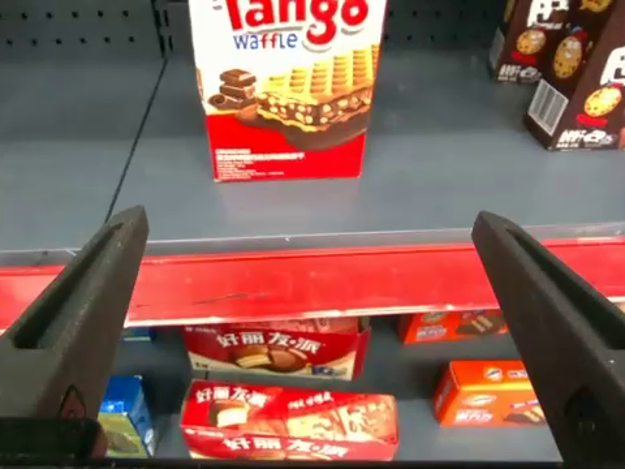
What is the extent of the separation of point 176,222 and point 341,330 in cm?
36.2

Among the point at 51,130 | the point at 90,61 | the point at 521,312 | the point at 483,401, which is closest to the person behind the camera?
the point at 521,312

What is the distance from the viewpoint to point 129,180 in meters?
0.28

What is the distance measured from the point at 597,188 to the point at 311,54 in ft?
0.68

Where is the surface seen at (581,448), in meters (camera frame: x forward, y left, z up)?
(0.083, -0.050, -0.040)

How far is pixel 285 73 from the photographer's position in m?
0.24

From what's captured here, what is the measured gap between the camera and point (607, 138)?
32.2cm

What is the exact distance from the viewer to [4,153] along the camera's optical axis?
0.998 ft

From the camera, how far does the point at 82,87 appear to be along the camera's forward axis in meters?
0.39

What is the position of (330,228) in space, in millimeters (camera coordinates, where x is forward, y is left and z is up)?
(252, -10, 3)

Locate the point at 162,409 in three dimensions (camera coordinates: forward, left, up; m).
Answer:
(0.584, 0.213, -0.247)

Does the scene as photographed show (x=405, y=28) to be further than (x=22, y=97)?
Yes

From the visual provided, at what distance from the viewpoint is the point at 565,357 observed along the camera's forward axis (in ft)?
0.28

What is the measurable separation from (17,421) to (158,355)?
0.63 m

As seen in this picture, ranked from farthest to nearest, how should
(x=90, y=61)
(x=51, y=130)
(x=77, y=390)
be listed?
1. (x=90, y=61)
2. (x=51, y=130)
3. (x=77, y=390)

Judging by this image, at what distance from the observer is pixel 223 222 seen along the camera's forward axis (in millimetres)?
253

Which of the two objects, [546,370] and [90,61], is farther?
[90,61]

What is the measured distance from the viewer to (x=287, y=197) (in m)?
0.28

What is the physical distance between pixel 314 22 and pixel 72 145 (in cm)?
21.2

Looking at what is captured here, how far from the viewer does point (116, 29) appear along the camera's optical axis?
432 millimetres

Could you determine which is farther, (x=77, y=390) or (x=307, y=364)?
(x=307, y=364)

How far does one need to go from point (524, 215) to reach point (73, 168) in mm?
302

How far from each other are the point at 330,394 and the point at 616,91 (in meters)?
0.40
